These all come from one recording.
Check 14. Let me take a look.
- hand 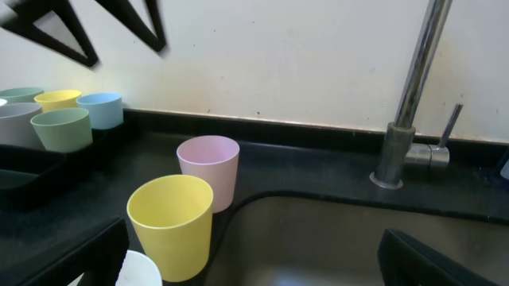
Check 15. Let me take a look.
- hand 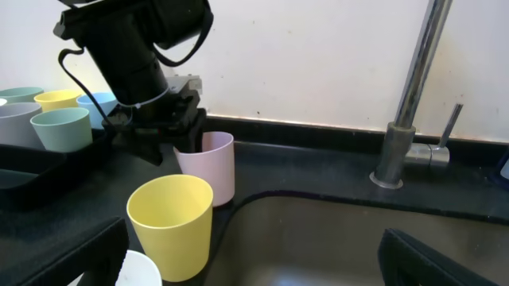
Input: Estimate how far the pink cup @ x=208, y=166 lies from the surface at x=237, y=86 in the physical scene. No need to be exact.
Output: ~242 millimeters
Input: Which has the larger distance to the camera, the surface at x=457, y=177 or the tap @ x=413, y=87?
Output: The surface at x=457, y=177
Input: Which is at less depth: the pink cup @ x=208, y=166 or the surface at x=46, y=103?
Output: The pink cup @ x=208, y=166
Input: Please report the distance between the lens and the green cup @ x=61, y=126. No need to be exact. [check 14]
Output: ~386 millimeters
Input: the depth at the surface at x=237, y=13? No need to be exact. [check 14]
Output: ~446 millimeters
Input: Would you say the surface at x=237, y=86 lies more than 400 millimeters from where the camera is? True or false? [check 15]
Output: True
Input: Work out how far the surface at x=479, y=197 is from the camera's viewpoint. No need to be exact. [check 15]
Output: ~390 millimeters
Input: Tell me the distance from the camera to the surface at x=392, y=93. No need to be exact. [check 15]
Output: ~459 millimeters
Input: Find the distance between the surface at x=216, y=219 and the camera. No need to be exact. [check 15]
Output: ~344 millimeters
